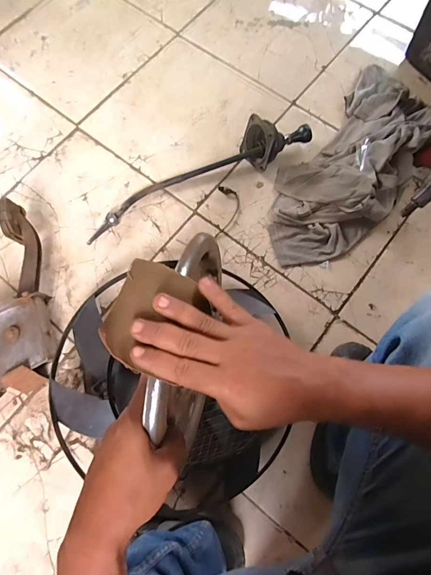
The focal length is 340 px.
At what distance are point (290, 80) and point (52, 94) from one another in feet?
2.038

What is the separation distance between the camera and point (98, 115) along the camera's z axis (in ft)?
2.928

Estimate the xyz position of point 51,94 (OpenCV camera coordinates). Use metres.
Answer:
(-0.423, -0.499, 0.906)

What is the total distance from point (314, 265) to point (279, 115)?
41.1 centimetres

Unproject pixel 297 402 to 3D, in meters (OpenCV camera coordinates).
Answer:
(0.067, 0.094, 0.279)

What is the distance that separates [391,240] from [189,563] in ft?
2.404

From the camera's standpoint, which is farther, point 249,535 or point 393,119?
point 393,119

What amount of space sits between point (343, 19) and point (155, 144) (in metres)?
0.631

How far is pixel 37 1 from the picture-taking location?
3.197 feet

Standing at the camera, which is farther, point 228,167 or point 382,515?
point 228,167

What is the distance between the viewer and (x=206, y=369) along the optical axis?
0.280m

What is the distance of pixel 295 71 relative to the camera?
0.913m

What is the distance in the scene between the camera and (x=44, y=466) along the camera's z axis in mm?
680

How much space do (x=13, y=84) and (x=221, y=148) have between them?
579 millimetres

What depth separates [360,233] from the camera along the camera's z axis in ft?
2.556

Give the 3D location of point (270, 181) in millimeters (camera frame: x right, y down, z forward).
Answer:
(134, -260, 839)

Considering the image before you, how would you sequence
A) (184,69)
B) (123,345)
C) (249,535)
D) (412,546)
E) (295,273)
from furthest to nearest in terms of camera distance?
1. (184,69)
2. (295,273)
3. (249,535)
4. (412,546)
5. (123,345)

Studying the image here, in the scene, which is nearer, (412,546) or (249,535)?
(412,546)

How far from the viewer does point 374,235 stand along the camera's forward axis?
31.09 inches

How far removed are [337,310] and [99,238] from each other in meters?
0.569

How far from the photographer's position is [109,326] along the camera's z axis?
29.6cm

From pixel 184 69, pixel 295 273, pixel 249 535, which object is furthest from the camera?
pixel 184 69

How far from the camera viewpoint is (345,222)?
2.572 ft
